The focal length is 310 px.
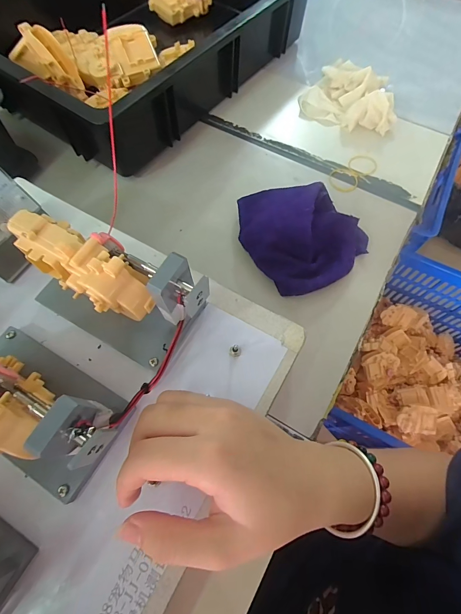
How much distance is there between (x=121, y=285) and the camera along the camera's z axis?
0.189 meters

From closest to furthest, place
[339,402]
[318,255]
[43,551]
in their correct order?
[43,551], [318,255], [339,402]

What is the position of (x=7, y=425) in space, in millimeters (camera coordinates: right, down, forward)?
(-111, 59, 155)

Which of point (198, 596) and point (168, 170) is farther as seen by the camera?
point (168, 170)

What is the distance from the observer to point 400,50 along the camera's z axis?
0.524 metres

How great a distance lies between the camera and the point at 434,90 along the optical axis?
475mm

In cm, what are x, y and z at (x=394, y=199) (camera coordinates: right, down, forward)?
(20.4, -13.3, 38.8)

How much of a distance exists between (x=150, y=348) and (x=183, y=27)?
613 mm

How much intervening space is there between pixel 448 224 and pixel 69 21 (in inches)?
50.98

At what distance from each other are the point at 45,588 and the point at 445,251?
148.2cm

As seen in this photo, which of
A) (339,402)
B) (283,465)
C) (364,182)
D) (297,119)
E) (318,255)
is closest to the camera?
(283,465)

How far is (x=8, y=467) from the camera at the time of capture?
0.207 m

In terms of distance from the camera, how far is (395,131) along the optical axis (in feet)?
1.434

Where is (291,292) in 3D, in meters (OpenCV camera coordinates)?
(0.064, -0.015, 0.332)

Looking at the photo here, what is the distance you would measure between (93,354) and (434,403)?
84.9 centimetres

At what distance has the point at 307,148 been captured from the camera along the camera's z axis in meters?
0.425

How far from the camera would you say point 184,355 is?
0.790 ft

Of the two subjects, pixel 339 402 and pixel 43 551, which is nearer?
pixel 43 551

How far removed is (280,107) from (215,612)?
1.929 ft

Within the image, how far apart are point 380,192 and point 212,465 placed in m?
0.382

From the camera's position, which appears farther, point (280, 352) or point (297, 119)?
point (297, 119)

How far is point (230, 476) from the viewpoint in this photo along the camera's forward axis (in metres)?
0.157

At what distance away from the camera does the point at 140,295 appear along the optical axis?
199 millimetres
